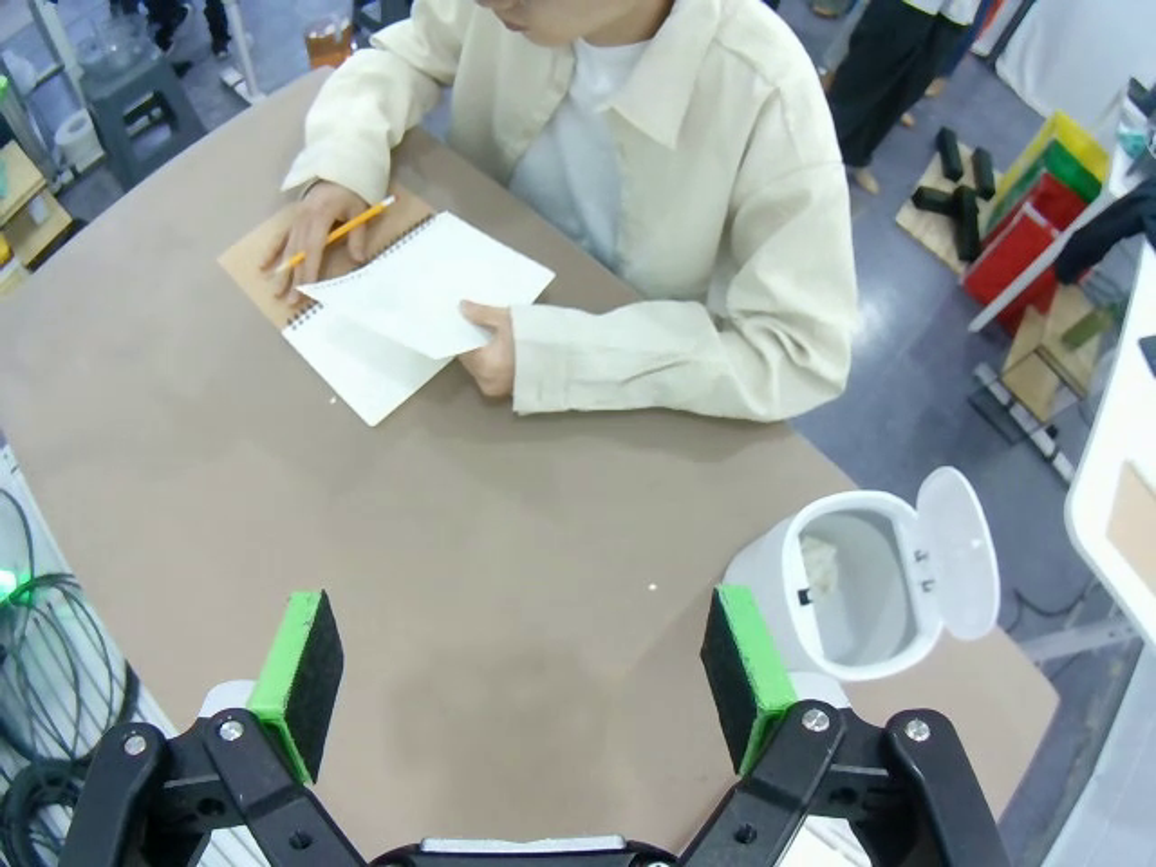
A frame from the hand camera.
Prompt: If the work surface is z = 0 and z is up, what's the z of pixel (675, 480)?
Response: ~0.000 m

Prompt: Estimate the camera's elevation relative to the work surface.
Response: ~0.533 m

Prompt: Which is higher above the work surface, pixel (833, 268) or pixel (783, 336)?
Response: pixel (833, 268)

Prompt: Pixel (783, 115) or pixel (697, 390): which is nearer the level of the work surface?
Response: pixel (697, 390)

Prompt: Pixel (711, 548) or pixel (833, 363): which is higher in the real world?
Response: pixel (833, 363)

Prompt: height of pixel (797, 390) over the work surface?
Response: ~0.051 m

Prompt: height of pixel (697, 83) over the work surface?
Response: ~0.208 m

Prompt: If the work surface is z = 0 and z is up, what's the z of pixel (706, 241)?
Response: ~0.071 m

